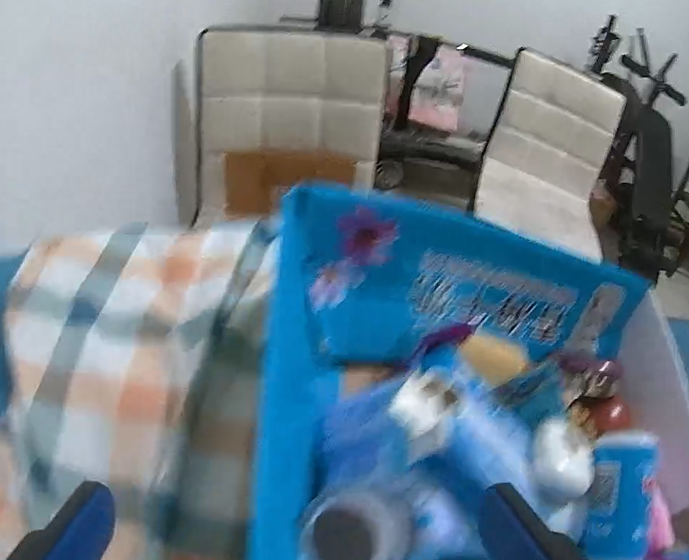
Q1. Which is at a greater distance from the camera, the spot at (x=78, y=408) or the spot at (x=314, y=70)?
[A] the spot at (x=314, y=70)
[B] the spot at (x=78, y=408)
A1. [A]

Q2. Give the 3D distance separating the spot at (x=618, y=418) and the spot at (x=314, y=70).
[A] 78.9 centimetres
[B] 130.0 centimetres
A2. [A]

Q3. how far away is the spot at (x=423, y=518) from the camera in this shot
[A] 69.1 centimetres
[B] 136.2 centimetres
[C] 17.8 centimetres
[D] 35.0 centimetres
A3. [C]

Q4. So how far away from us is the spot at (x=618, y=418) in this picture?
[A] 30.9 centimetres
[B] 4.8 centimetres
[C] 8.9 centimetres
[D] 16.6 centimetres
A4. [A]

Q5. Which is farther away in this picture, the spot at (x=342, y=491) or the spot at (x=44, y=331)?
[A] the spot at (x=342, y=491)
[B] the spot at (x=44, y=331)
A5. [B]

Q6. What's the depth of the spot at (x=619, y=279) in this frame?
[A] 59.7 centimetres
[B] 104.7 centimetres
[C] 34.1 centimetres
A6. [C]

